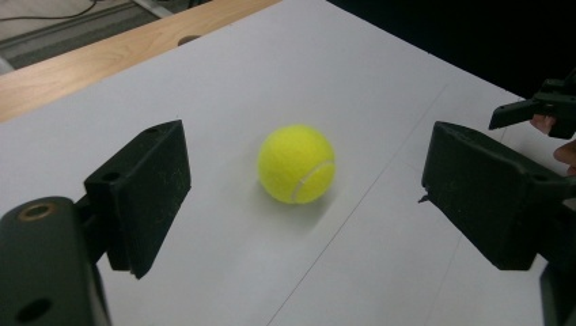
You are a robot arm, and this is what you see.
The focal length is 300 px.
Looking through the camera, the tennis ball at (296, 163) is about 219 mm away.
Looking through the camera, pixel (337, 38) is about 460 mm away.
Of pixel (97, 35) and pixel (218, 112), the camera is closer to pixel (218, 112).
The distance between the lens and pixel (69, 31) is 1423 mm.
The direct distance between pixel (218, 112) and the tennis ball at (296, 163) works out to 139 mm.
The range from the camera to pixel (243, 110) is 325 mm.
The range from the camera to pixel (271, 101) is 344 mm.
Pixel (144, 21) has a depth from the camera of 1582 mm.
